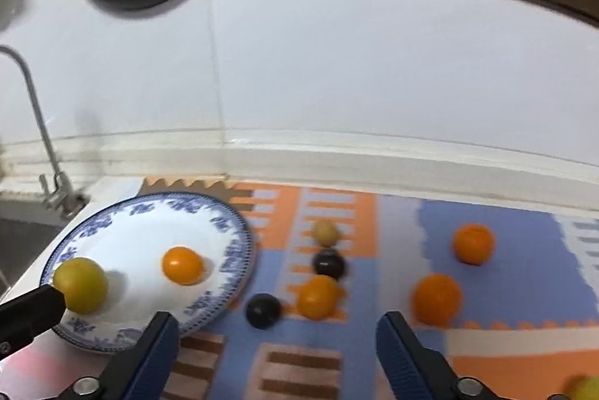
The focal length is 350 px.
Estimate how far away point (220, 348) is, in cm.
24.3
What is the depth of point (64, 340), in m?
0.24
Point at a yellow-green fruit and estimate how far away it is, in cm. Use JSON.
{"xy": [82, 284], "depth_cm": 24.9}
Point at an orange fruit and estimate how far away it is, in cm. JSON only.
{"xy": [184, 264], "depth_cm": 28.3}
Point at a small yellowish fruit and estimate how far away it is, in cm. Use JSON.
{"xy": [325, 233], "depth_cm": 31.9}
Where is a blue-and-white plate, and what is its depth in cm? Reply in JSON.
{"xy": [233, 262], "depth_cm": 30.2}
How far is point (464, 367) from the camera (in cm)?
21.1
